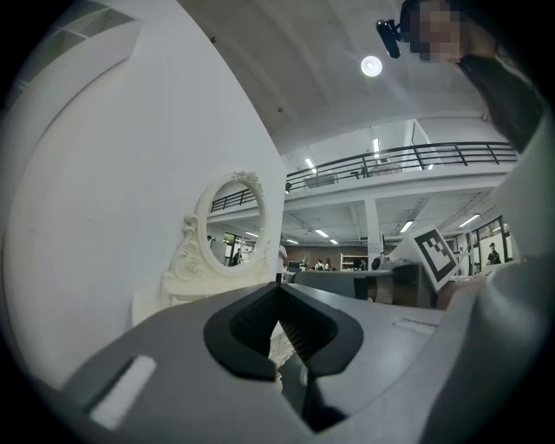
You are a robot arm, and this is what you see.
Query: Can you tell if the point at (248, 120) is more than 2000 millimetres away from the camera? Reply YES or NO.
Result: NO
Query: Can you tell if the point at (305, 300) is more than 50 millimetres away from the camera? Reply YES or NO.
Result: YES
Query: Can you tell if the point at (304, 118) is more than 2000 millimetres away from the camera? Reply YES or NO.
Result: YES
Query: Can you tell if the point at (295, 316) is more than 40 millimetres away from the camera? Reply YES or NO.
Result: YES
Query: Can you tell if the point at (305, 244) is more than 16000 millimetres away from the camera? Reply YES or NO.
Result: NO
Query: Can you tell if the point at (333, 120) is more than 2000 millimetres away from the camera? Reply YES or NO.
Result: YES
